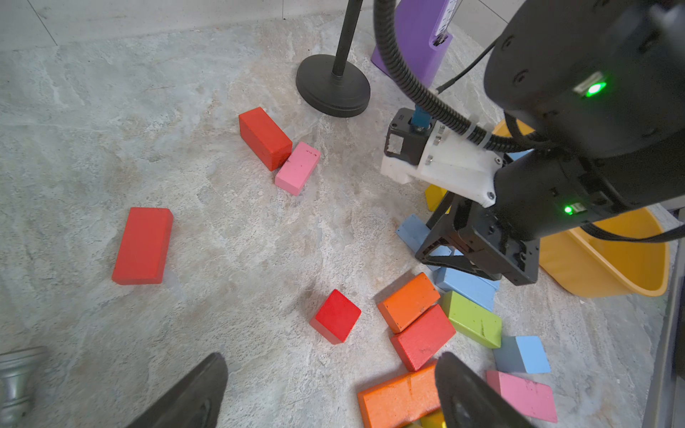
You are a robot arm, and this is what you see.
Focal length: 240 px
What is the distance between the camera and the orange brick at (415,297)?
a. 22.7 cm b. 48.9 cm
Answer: a
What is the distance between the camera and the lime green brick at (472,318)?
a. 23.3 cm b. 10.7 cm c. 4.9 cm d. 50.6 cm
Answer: a
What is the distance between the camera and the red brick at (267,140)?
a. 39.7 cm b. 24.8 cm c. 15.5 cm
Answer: b
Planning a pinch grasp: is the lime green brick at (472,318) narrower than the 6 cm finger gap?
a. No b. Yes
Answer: b
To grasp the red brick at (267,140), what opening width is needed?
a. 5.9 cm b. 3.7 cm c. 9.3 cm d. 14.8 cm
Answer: b
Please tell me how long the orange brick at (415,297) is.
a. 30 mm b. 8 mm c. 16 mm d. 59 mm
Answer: d
